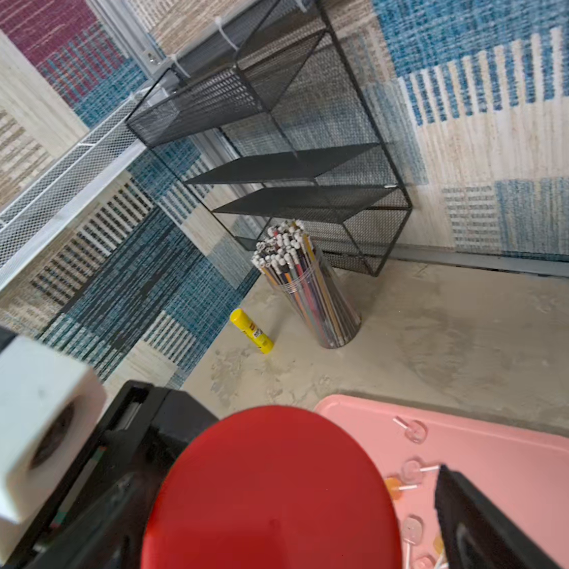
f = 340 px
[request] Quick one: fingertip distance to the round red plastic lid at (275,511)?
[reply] 0.013 m
